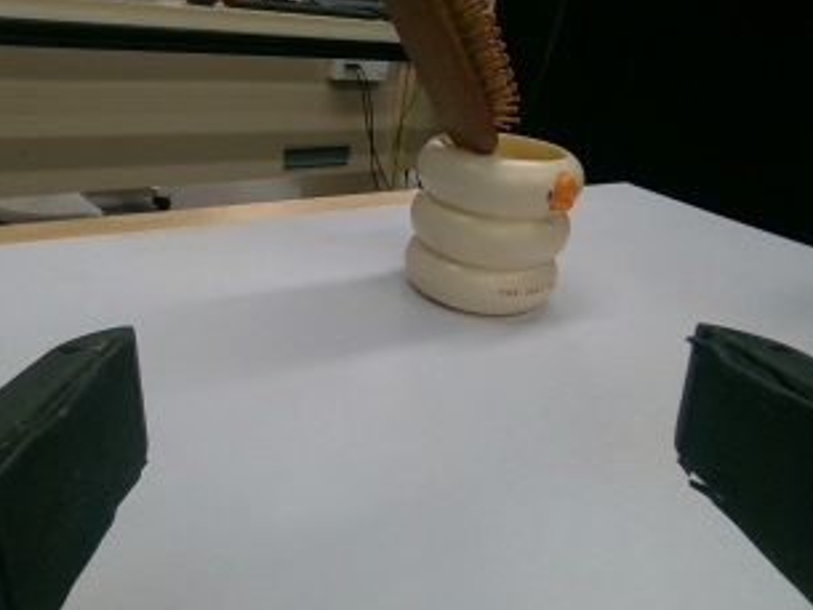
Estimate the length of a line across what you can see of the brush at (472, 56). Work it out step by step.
Actual size ≈ 4.5 cm
Endpoints: (423, 80), (502, 42)
Size in pixels = √((502 − 423)² + (80 − 42)²) = 88 px
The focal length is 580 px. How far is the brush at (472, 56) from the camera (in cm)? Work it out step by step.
Depth = focal length × actual size / size in pixels = 580 × 4.5 / 88 = 29.7 cm
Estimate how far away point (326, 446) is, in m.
0.247
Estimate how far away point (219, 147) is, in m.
1.508
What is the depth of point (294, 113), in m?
1.559
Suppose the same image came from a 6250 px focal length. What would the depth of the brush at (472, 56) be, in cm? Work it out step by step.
Depth = focal length × actual size / size in pixels = 6250 × 4.5 / 88 = 319.6 cm
